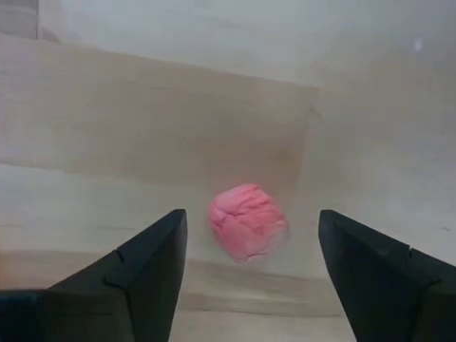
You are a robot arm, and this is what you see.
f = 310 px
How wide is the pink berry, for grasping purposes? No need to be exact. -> about 2 cm
